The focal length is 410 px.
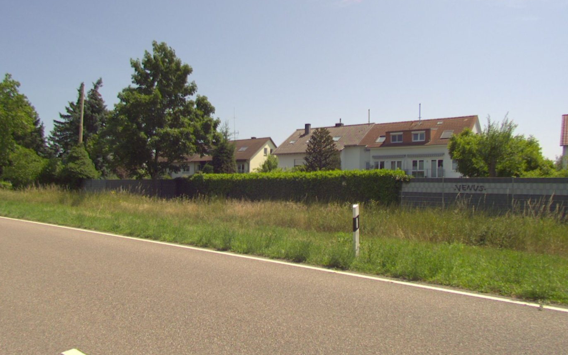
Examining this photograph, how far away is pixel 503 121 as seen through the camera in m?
19.4

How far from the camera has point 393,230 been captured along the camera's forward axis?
10704mm

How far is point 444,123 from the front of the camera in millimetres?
49856

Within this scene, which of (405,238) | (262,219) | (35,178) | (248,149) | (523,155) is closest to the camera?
(405,238)

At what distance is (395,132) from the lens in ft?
170

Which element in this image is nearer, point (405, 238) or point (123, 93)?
point (405, 238)

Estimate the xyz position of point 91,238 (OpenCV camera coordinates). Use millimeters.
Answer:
(-5429, 1669, 11357)

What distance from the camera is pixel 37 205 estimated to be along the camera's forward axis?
2446 centimetres

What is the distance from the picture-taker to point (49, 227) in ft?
46.3

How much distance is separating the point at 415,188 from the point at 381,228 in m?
7.97

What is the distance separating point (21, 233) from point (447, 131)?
146ft

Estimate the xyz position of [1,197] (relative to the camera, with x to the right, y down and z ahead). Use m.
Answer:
(-7.93, 0.54, 11.16)

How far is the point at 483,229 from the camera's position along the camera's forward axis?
10125 mm

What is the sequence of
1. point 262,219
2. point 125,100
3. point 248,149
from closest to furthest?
point 262,219
point 125,100
point 248,149

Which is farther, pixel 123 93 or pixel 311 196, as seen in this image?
pixel 123 93

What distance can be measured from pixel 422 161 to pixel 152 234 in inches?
1576

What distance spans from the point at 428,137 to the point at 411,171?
13.0ft

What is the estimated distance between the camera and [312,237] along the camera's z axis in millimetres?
11058

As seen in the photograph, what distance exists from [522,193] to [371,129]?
1555 inches

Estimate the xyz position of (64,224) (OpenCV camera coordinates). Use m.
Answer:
(-7.71, 1.61, 14.16)

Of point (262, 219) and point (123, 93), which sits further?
point (123, 93)

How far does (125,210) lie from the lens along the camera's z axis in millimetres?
18659

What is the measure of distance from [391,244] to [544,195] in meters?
8.93
